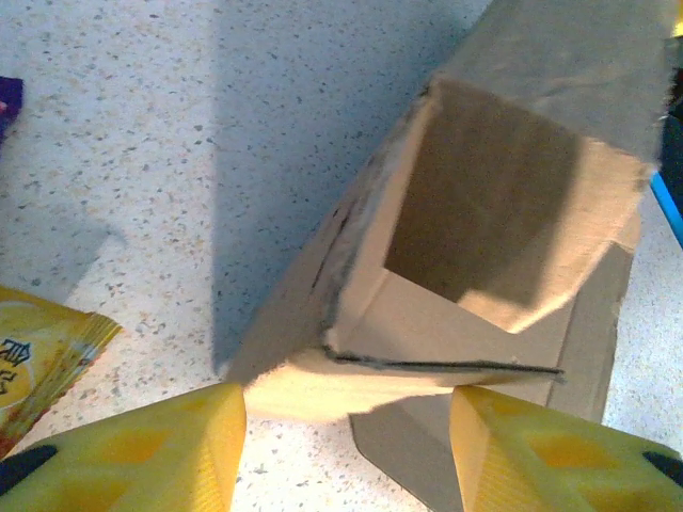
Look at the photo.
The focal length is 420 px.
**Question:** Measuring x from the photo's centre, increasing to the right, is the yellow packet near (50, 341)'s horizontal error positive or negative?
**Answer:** Negative

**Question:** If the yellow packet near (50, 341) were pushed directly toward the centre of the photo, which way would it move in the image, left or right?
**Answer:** Right

